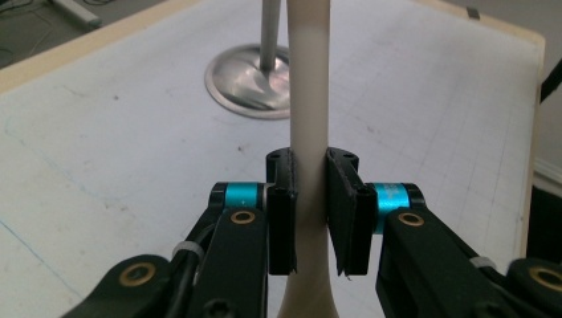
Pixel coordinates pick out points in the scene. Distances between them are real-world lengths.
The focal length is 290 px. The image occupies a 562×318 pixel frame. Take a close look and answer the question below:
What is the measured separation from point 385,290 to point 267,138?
0.236 metres

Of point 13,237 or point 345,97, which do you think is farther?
point 345,97

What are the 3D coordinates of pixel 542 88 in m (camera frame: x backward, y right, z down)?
(-0.467, 0.428, -0.116)

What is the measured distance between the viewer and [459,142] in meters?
0.324

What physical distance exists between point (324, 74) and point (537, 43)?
63.0cm

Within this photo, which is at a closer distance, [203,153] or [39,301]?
[39,301]

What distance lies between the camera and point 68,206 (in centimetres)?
23.3

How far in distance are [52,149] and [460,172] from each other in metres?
0.401

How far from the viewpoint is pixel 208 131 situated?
0.297 m

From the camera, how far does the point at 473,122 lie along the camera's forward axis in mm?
349

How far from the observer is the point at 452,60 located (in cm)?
43.5

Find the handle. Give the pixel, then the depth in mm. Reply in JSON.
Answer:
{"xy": [308, 133], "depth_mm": 91}

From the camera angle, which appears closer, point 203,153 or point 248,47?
point 203,153

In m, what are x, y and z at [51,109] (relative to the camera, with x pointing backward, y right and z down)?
(-0.295, -0.238, -0.051)

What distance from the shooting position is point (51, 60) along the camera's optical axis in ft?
1.128

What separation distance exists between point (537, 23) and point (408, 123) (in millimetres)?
2601

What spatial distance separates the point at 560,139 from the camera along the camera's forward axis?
4.351ft

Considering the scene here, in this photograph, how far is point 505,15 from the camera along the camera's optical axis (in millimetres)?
2102
